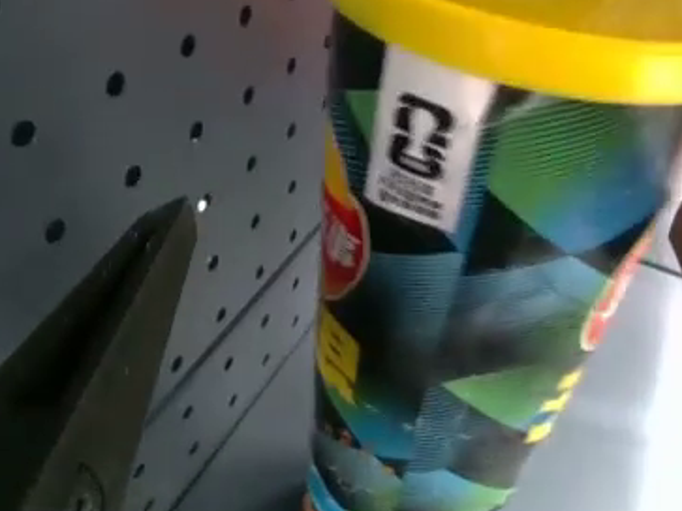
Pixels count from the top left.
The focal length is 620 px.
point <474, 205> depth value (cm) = 9.3
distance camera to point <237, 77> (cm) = 18.4
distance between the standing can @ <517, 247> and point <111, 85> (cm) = 10.2
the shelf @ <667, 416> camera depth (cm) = 24.1
